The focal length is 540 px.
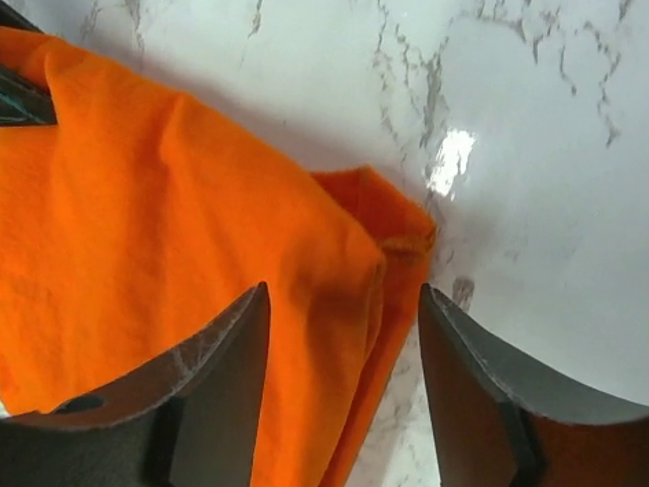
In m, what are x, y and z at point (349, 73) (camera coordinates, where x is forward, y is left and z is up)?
(0.175, -0.008, 0.056)

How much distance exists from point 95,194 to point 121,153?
0.022 meters

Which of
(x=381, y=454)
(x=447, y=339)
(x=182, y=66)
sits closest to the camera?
(x=447, y=339)

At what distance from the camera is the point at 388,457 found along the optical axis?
189 millimetres

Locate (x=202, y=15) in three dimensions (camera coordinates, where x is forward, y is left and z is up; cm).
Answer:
(20.9, 4.7, 8.9)

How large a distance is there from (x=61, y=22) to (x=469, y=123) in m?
0.214

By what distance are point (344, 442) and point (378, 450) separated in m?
0.016

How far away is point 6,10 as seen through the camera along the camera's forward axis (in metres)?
0.231

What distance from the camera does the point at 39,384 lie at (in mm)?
243

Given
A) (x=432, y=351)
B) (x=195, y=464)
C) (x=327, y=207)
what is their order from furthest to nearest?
(x=327, y=207) > (x=432, y=351) > (x=195, y=464)

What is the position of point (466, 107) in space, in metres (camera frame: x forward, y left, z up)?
(0.155, -0.042, 0.040)

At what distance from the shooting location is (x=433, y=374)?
12.9 centimetres

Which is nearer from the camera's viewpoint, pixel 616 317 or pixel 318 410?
pixel 616 317

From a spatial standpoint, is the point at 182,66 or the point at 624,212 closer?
the point at 624,212

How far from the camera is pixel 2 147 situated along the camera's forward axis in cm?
24.8

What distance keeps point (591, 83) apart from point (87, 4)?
0.223 meters

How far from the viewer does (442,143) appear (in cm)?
16.1

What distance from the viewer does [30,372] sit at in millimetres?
245

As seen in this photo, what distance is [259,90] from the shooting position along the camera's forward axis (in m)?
0.198

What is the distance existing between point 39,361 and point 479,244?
7.72 inches

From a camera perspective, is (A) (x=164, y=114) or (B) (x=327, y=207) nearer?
(B) (x=327, y=207)

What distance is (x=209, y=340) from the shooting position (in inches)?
4.23
